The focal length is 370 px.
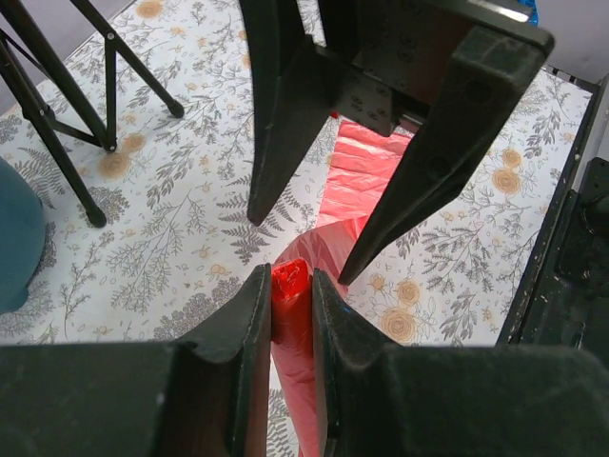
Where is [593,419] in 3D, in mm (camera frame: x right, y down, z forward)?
(24, 15, 30)

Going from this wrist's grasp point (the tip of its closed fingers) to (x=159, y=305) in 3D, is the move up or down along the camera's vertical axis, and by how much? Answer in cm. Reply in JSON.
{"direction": "down", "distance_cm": 6.6}

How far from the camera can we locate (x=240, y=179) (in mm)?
491

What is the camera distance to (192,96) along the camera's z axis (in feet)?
1.762

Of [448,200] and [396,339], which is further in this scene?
[396,339]

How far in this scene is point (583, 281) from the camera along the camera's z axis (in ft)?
1.502

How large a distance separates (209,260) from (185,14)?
1.376 feet

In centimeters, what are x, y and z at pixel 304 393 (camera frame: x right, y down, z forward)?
(0.3, 6.2, 14.4)

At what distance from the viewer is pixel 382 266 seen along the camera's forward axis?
17.99 inches

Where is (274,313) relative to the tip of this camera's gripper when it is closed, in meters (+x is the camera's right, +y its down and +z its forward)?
(-0.006, 0.010, -0.021)

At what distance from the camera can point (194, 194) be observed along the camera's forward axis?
48.0 centimetres

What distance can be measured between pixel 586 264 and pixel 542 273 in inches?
2.22

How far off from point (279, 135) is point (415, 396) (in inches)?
6.33

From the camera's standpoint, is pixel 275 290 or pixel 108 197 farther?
pixel 108 197

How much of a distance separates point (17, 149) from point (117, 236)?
7.72 inches

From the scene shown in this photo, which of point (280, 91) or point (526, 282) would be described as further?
point (526, 282)

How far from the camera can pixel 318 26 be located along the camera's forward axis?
1.974 ft

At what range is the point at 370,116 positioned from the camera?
0.637 feet

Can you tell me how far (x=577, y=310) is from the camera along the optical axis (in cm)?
45.0

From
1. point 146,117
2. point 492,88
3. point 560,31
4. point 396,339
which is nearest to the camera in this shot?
point 492,88

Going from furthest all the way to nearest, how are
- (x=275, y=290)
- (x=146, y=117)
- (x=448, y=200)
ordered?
(x=146, y=117), (x=448, y=200), (x=275, y=290)

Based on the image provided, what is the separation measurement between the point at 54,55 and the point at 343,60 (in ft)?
1.074

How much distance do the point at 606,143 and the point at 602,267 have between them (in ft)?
0.688

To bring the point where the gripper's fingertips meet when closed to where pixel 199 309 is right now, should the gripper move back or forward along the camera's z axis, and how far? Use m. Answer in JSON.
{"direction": "forward", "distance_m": 0.277}

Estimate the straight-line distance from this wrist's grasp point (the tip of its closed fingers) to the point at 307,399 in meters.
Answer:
0.048

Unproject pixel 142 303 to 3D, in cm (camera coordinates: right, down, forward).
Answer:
(-17.7, 8.2, 42.5)

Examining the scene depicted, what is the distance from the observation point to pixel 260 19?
14.3 cm
